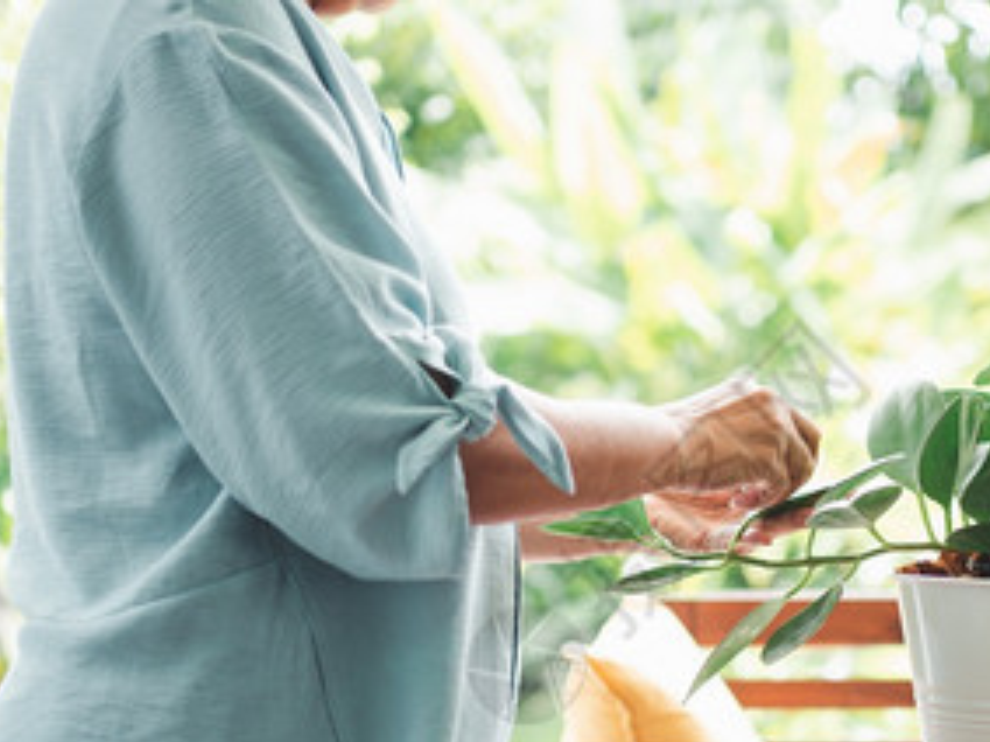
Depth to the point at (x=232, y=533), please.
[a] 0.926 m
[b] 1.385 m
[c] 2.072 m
[b]
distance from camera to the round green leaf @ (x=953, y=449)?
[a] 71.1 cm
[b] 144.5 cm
[b]
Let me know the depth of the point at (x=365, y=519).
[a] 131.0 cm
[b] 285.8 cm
[a]
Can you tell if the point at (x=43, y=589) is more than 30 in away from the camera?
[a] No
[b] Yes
[b]
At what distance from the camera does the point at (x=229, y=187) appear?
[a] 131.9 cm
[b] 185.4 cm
[a]
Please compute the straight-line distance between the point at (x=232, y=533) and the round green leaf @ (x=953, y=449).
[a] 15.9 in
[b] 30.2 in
[a]
